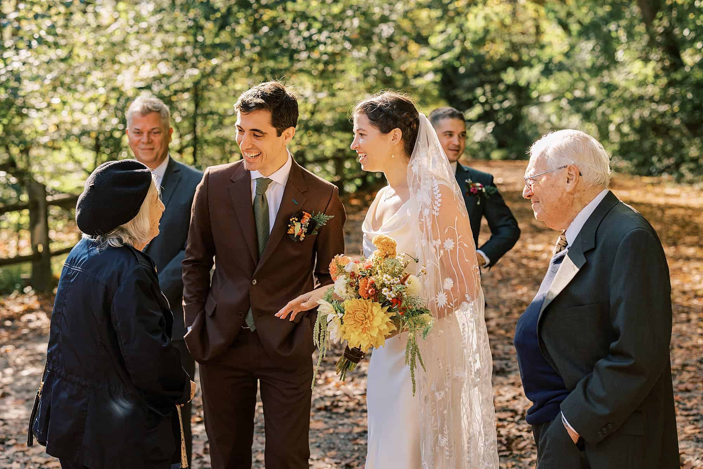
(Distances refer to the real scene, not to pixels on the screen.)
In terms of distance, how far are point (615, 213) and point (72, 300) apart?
7.55 feet

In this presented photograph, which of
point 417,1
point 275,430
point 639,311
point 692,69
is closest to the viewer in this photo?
point 639,311

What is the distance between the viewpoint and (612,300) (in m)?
2.56

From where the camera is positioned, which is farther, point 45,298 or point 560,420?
point 45,298

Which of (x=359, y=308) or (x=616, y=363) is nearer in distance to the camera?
(x=616, y=363)

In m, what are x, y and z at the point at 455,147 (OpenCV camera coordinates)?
(0.83, -0.69, 5.34)

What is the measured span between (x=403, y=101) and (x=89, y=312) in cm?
195

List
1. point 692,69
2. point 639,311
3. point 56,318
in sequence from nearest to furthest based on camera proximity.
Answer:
point 639,311 → point 56,318 → point 692,69

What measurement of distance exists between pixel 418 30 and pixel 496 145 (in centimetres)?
1115

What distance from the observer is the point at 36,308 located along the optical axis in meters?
9.28

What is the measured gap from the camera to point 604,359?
258 cm

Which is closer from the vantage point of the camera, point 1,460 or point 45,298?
point 1,460

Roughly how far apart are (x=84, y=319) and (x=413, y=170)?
1.81m

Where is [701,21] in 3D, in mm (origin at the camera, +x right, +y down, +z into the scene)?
(7237, -4387, 13781)

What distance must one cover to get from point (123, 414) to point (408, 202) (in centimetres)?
175

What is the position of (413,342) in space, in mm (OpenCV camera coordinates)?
(304, 529, 3271)

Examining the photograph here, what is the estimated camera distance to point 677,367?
23.5 ft

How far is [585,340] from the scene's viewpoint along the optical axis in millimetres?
2666

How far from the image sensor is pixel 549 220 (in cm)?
289

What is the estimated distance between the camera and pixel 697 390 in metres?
6.46

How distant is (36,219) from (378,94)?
758 centimetres

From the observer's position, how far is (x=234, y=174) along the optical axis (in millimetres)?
3902

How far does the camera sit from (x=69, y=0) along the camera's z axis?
8.51m
